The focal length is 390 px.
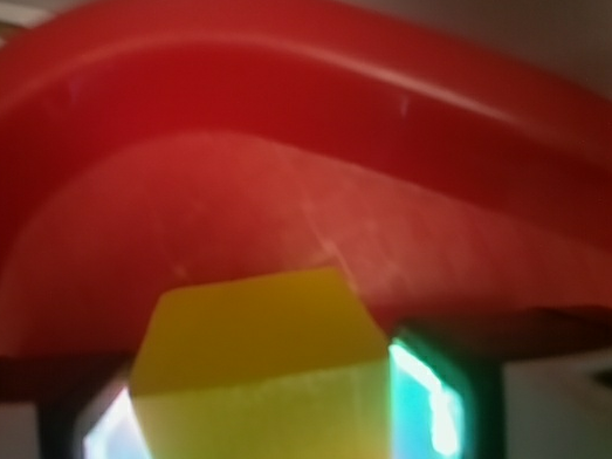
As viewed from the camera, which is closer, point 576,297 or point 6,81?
point 6,81

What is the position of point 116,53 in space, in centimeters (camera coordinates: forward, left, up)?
(4.9, 2.5, 2.4)

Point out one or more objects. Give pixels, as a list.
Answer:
- yellow wedge (265, 403)

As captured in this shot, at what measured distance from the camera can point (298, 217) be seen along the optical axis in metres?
0.06

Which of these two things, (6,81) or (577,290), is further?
(577,290)

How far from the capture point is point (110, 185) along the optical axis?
60 millimetres

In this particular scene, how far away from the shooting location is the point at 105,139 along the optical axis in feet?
0.19

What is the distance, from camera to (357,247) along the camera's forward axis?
0.06 meters

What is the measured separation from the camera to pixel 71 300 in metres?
0.06

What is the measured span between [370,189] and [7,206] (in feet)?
0.19

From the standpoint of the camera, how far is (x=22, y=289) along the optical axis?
58mm

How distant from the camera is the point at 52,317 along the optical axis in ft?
0.19

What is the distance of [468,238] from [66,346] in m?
0.07

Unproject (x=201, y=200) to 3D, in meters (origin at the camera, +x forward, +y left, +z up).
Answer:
(0.062, 0.017, 0.005)

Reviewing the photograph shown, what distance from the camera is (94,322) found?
0.197 ft

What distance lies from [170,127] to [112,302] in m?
0.03
